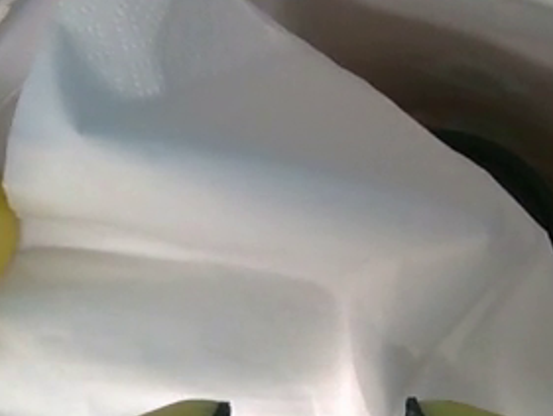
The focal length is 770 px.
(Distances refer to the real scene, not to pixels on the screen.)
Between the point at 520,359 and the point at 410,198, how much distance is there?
34 mm

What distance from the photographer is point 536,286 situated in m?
0.133

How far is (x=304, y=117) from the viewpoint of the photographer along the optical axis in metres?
0.139

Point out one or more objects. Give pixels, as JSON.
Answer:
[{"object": "takeout coffee", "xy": [518, 180]}]

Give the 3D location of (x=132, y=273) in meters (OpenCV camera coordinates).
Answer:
(-0.025, 0.011, 0.138)

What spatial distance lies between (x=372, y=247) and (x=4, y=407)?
0.071m

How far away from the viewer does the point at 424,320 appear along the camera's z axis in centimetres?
13.2

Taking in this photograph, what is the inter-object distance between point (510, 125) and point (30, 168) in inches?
6.31

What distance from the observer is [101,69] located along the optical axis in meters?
0.130

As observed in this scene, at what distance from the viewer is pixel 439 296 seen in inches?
5.18

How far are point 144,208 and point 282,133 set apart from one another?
0.089 feet

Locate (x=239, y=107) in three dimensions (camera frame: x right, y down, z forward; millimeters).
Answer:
(-7, -18, 138)

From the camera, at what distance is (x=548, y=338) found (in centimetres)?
13.2

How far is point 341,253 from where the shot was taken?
131mm

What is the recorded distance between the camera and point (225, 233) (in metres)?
0.132
